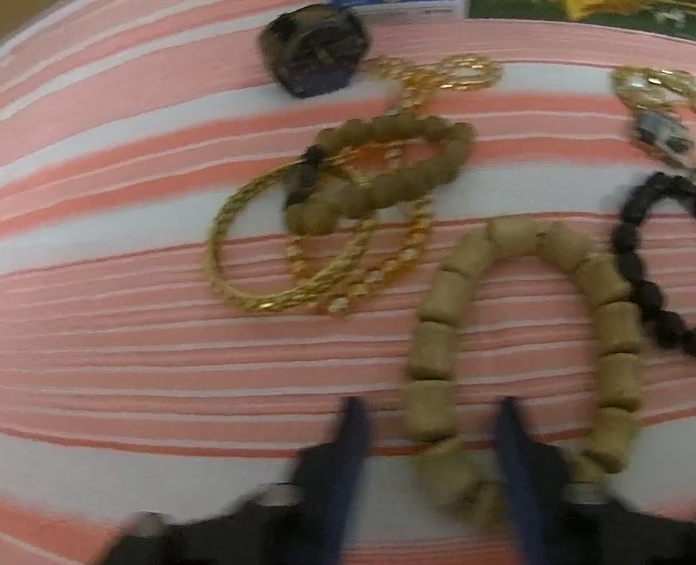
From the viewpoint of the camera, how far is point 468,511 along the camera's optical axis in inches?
4.09

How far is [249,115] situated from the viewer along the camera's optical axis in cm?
21.0

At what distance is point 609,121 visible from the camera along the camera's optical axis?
172mm

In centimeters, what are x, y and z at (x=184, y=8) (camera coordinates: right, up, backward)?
(-15.8, 24.2, -32.6)

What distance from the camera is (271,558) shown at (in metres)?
0.07

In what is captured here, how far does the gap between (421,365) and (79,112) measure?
29.5cm

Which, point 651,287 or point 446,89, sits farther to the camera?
point 446,89

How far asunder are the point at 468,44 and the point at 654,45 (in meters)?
0.13

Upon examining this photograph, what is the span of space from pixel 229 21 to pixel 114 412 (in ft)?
0.92

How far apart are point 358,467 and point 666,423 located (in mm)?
92

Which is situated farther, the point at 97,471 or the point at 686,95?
the point at 686,95

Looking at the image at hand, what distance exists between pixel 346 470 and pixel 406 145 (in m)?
0.13

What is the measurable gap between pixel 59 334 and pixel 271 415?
0.11 m

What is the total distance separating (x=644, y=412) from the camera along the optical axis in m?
0.11

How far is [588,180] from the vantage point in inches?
6.11

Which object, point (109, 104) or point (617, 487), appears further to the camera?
point (109, 104)

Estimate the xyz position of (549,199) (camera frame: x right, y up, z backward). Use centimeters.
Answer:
(7.5, 3.2, -15.3)

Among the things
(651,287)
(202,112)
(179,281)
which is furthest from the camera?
(202,112)

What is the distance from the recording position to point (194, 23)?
0.30 meters

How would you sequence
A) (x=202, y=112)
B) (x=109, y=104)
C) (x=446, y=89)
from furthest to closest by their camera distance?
(x=109, y=104) → (x=202, y=112) → (x=446, y=89)

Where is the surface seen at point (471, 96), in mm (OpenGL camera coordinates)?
(55, 89, -192)

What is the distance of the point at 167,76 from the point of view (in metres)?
0.25

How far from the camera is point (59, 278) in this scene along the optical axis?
7.05 inches
